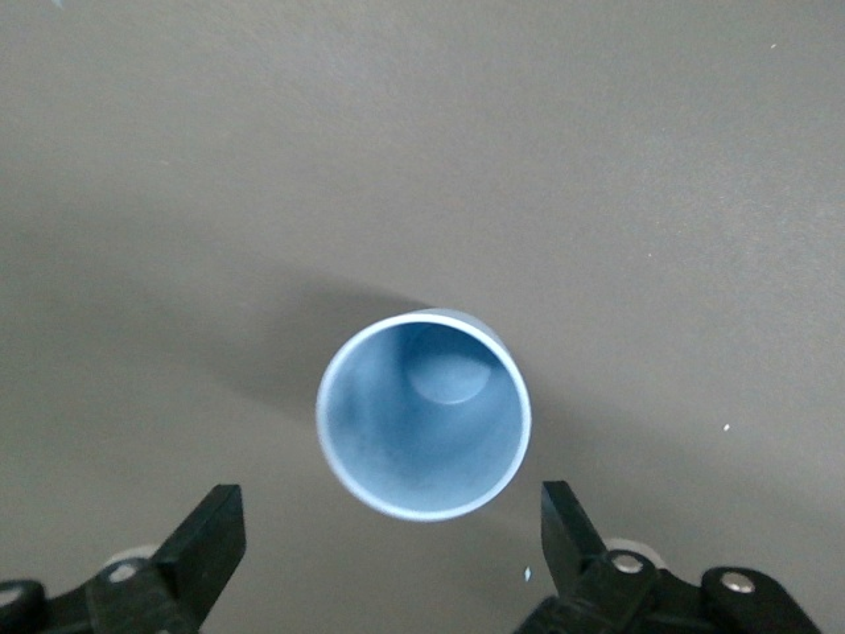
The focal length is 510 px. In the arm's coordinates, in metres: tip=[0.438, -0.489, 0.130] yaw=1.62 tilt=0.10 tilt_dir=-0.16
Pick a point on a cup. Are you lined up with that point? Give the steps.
Cup: at (424, 406)
Where the gripper would land: (412, 394)
Offset right in the picture ≈ 0.007 m
Offset up in the picture ≈ -0.007 m
Picture right, in the arm's axes = (cos(yaw), sin(yaw)) = (cos(1.62), sin(1.62)) = (-0.049, 0.999)
Picture up, in the arm's axes = (-sin(yaw), cos(yaw)) = (-0.999, -0.049)
Move = offset right × picture right + offset up × picture up = 0.007 × (-0.049, 0.999) + (-0.007) × (-0.999, -0.049) = (0.007, 0.007) m
New position = tip + move = (0.438, -0.489) + (0.007, 0.007) = (0.445, -0.482) m
Distance to move = √(0.007² + 0.007²) = 0.010 m
Lined up (within 0.02 m)? 0.010 < 0.02, so yes
